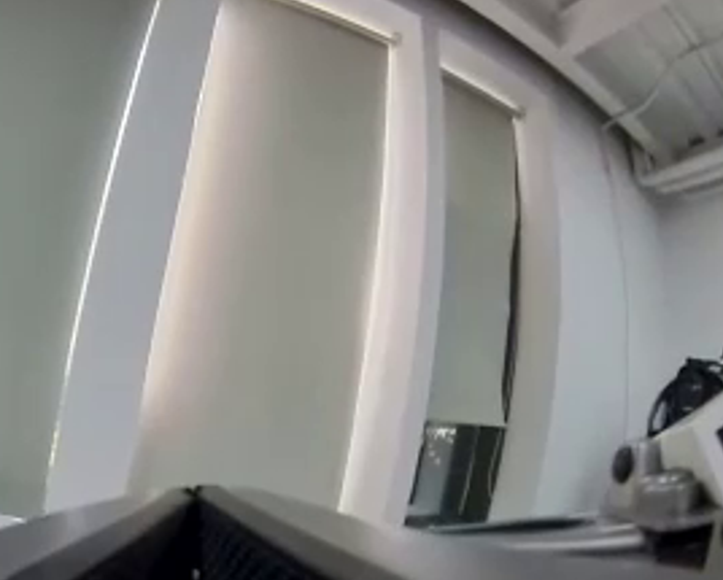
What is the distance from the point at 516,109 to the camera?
2.18 metres

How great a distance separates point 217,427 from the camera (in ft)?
3.81

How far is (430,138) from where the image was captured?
5.098ft

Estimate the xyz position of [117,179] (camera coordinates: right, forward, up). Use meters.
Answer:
(-0.629, 0.925, 0.311)

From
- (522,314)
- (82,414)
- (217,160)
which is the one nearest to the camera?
(82,414)

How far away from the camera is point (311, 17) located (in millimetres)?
1546

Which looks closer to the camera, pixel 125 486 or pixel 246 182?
pixel 125 486

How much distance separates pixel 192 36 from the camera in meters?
1.10

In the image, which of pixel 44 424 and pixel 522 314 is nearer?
pixel 44 424

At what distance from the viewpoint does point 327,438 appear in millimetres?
1388

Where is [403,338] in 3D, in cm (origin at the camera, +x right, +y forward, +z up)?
(14.1, 142.8, -16.1)

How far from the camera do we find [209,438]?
44.99 inches

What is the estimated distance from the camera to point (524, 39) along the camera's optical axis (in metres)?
1.84

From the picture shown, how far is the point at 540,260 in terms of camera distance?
2.03 m

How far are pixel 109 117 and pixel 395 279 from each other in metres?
1.12

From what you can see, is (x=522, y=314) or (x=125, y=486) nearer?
(x=125, y=486)

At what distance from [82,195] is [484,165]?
1760 mm

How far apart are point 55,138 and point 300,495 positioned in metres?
1.43

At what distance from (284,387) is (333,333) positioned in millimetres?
255

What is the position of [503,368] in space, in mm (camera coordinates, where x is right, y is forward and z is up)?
(654, 1955, -346)

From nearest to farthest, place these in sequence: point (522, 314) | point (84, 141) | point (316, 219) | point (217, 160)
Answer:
point (84, 141) → point (217, 160) → point (316, 219) → point (522, 314)

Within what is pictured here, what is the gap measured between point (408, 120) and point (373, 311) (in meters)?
0.76

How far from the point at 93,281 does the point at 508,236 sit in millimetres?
1835
